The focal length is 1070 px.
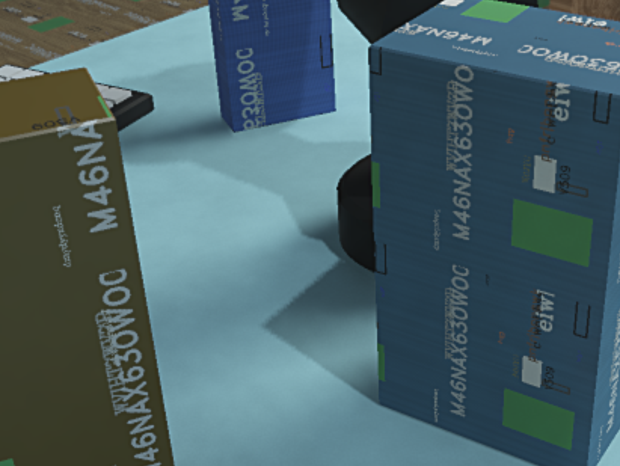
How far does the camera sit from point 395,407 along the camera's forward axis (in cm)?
44.6

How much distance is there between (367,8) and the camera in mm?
475

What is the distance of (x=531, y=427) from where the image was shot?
40.6 centimetres

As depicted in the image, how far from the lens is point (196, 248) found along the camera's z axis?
1.878 ft

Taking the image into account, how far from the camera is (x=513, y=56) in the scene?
35.4 centimetres

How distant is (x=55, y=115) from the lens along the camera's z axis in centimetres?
31.5

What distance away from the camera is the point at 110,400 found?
357 mm

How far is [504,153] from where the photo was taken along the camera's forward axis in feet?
1.17
